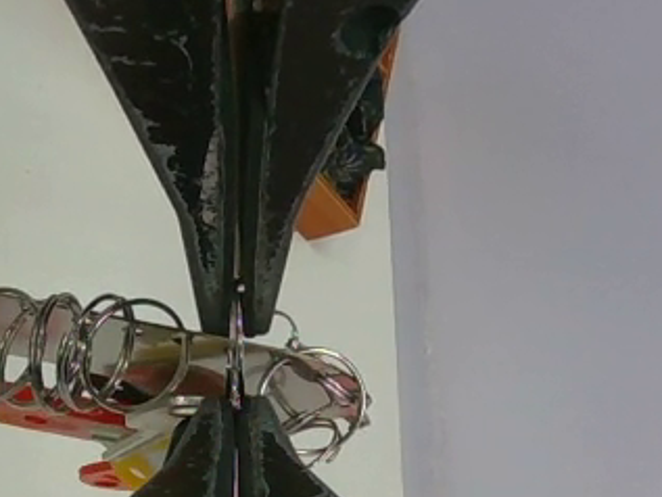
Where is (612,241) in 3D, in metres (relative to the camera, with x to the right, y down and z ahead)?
(0.225, -0.005, 0.682)

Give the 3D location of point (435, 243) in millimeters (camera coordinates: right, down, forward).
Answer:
(95, -4, 775)

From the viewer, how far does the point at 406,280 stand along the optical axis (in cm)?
76.6

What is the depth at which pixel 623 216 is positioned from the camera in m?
0.682

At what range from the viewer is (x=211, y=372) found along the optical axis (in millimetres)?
151

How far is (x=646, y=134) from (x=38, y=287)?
0.500 metres

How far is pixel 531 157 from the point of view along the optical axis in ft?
2.444

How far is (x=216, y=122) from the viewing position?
0.113 meters

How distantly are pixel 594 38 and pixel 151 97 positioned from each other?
701 mm

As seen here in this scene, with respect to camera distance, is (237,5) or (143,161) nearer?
(237,5)

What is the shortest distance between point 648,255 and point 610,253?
0.093ft

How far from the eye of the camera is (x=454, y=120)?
80.3cm

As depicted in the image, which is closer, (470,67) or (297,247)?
(297,247)

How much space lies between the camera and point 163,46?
0.099 m

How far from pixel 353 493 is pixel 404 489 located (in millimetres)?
79

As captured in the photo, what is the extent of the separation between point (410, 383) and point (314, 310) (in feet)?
0.467

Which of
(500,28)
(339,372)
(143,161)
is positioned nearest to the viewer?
(339,372)

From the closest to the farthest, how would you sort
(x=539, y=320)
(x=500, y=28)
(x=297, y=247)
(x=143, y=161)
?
(x=143, y=161) → (x=297, y=247) → (x=539, y=320) → (x=500, y=28)

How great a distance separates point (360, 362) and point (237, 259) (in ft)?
1.784

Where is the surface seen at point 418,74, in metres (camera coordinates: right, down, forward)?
(0.085, -0.173, 0.844)

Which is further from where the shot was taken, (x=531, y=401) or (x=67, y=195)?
(x=531, y=401)

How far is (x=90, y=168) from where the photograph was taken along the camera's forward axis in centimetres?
47.8

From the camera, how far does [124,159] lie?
19.80 inches
